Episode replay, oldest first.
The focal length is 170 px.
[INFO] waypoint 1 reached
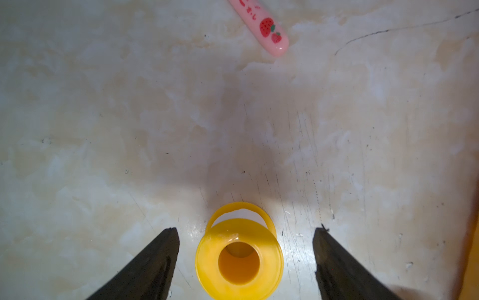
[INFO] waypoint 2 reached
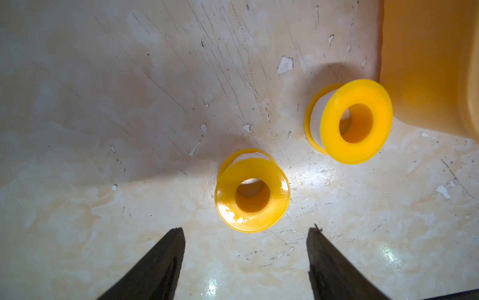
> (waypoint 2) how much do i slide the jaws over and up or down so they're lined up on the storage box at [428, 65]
11.1 centimetres to the right, 8.3 centimetres up
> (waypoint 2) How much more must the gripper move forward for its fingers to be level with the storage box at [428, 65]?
4.5 centimetres
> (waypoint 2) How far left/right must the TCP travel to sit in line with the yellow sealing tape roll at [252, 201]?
1.0 centimetres to the right
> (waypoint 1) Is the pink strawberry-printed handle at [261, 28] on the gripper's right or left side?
Right
